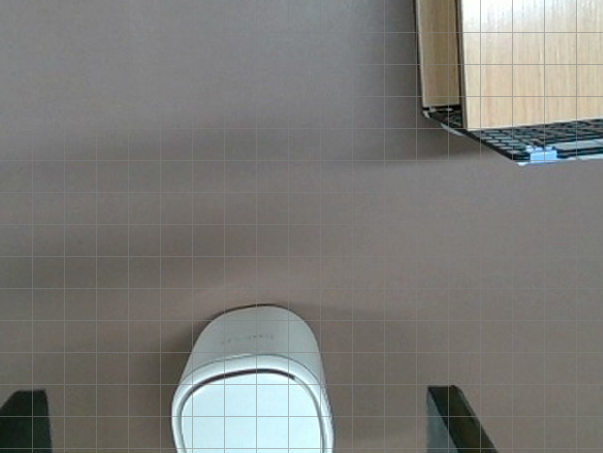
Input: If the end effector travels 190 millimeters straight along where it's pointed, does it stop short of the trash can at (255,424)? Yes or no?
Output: yes
